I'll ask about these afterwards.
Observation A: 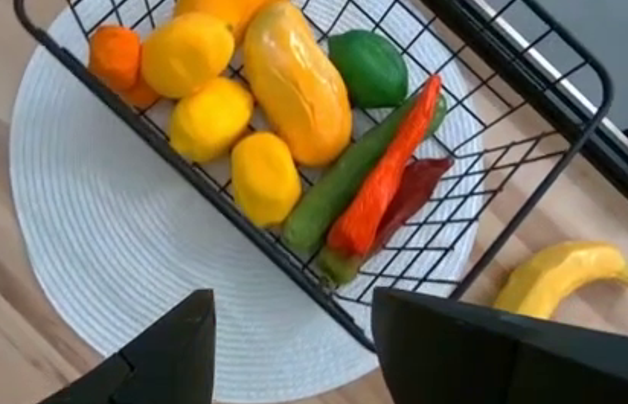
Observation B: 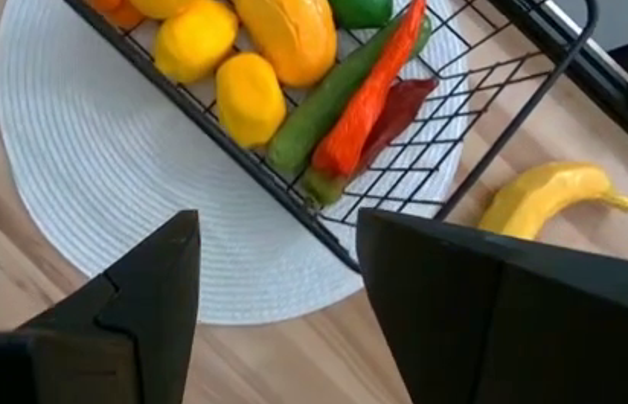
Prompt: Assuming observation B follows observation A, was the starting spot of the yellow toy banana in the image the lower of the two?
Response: Yes

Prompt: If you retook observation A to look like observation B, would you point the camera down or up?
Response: Down

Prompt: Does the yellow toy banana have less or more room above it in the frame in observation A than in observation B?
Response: More

